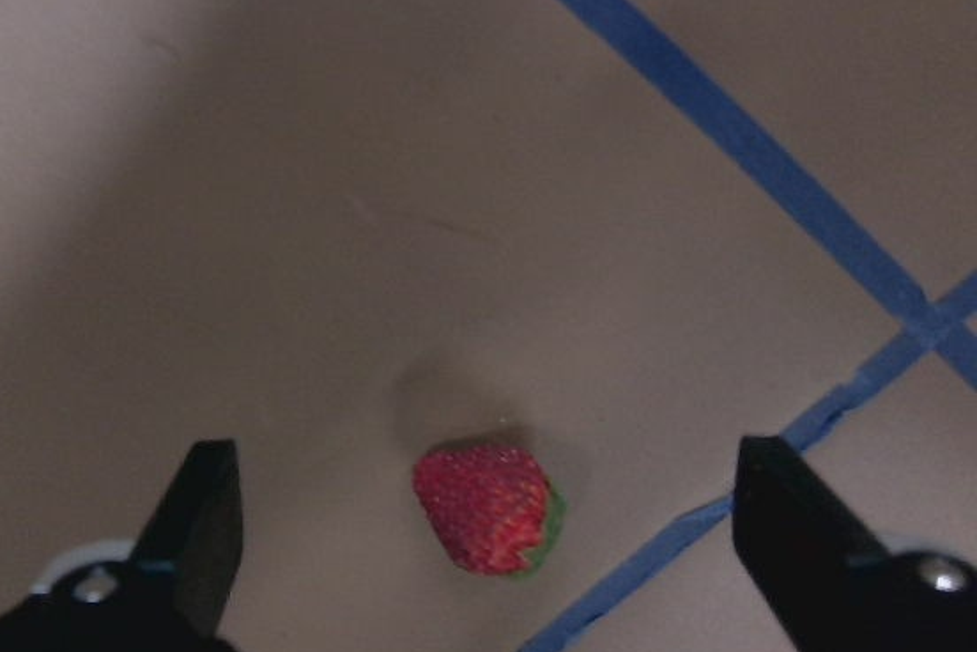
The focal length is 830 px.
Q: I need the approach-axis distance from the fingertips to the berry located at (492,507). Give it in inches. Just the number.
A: 1.3
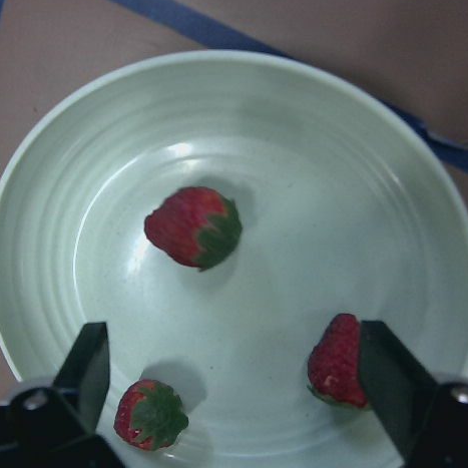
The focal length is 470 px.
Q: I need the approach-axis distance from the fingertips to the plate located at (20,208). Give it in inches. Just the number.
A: 1.7
